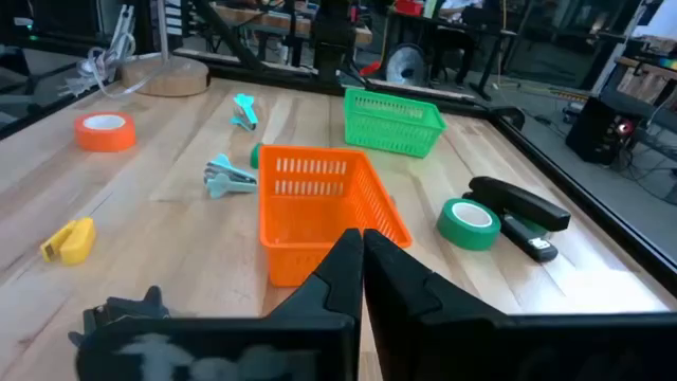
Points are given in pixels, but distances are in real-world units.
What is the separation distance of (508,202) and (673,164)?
3919 millimetres

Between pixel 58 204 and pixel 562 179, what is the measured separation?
63.1 cm

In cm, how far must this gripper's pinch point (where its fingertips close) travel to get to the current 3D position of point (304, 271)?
16.0

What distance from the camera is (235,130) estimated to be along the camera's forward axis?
0.497m

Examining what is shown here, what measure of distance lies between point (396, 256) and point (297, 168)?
28.7 cm

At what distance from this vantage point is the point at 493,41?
4015mm

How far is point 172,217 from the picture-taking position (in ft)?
1.056

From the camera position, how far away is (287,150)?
1.156 ft

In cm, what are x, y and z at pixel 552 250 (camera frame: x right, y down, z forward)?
(23.0, 6.4, 36.1)

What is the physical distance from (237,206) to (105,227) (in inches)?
4.54

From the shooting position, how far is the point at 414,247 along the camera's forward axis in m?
0.344

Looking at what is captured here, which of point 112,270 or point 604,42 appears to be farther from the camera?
point 604,42

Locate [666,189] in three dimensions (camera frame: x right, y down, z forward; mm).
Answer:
(2661, -1, 2728)

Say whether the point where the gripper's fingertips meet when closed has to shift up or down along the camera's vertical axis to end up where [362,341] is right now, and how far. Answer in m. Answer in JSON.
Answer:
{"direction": "down", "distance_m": 0.090}

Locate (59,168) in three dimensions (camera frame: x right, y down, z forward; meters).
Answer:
(-0.287, -0.022, 0.354)

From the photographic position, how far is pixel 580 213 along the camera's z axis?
45.6 cm

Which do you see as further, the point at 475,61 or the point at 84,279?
the point at 475,61

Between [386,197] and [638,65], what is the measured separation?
3941 millimetres

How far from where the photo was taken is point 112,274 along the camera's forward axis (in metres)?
0.258

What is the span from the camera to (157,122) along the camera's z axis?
0.478m

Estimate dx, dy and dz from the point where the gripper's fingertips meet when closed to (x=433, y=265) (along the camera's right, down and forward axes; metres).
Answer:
(0.082, 0.053, 0.217)

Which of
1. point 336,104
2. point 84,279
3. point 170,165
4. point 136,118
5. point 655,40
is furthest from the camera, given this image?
point 655,40

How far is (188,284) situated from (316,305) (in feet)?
0.769

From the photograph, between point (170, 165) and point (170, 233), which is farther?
point (170, 165)

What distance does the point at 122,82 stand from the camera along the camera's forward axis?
571mm

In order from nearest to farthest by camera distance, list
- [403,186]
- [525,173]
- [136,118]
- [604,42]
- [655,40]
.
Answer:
[403,186]
[136,118]
[525,173]
[655,40]
[604,42]

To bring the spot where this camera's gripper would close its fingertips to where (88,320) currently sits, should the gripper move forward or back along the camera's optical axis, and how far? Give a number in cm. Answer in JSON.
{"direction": "forward", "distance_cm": 10.5}
